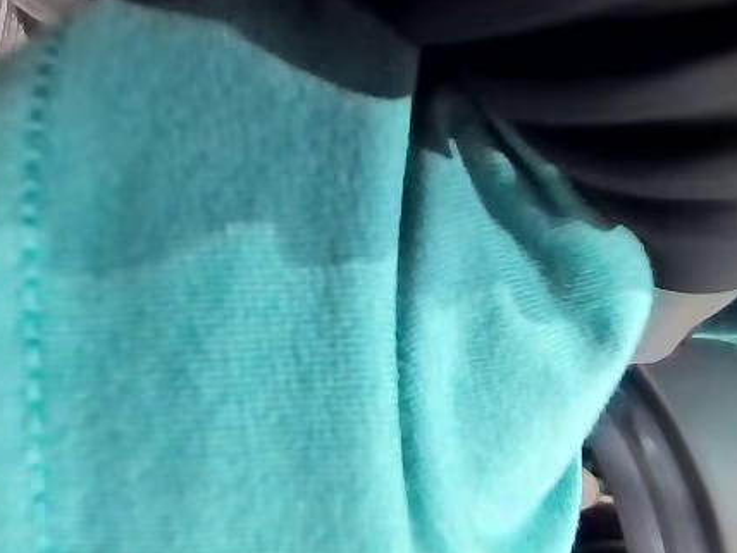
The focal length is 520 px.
[request] What distance separates point 324,359 from the camera? In centimetres, please.
[reply] The camera is 5.5 centimetres from point 324,359.
[request] Can you tell how far the teal cloth at 183,359 is from the camera? In centimetres, please.
[reply] Around 5.3 centimetres.
[request] Taking 2.7 centimetres as the threshold, is point 126,109 beyond it from the camera? True or false?
[reply] True
[request] Does the camera see point 28,417 at a greater distance than point 596,242? True or false?
[reply] False
[request] Estimate the camera's range to point 298,173. In centimetres, please.
[reply] 5.6 centimetres or so.
[request] What's the distance from my viewpoint to point 708,71? In centimetres, please.
[reply] 5.1 centimetres, roughly.
[request] What distance is point 100,267 from the camera at? In centimetres, please.
[reply] Estimated at 5.2 centimetres.
